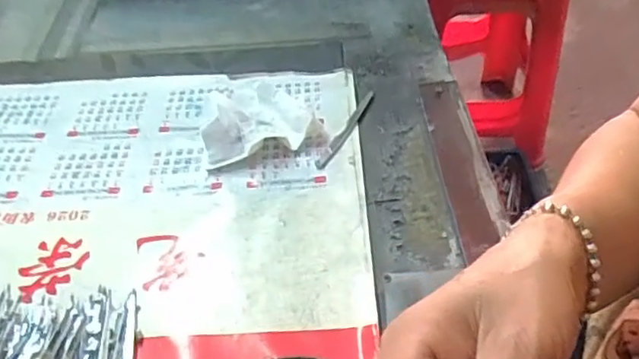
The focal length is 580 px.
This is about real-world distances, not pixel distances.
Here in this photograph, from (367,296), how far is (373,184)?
10.0 cm

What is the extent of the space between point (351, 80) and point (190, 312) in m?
0.270

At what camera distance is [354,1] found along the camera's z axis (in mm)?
646

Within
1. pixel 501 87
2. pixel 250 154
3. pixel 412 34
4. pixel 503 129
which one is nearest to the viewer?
pixel 250 154

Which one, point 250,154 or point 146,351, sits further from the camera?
point 250,154

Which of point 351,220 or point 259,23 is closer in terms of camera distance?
point 351,220

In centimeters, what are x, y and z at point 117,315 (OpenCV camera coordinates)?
(-12.9, 8.7, 37.0)

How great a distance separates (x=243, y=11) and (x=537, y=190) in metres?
1.005

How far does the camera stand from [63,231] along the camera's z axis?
0.431 meters

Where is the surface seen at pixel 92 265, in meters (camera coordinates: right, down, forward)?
(-0.159, 0.060, 0.404)

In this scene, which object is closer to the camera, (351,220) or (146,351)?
(146,351)

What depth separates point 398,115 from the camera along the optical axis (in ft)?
1.635

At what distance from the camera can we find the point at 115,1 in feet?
2.252

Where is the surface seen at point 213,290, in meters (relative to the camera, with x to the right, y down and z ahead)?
(-0.071, 0.074, 0.386)

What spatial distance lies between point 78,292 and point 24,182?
137mm

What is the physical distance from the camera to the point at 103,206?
1.467 feet

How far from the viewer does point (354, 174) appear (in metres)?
0.450

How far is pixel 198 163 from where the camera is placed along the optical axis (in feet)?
1.559

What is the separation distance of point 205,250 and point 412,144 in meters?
0.187

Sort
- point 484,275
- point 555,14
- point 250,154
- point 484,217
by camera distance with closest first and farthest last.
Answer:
1. point 484,275
2. point 484,217
3. point 250,154
4. point 555,14

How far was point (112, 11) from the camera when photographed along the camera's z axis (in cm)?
67.4

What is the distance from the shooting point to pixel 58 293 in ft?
1.277

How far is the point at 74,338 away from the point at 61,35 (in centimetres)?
41.5
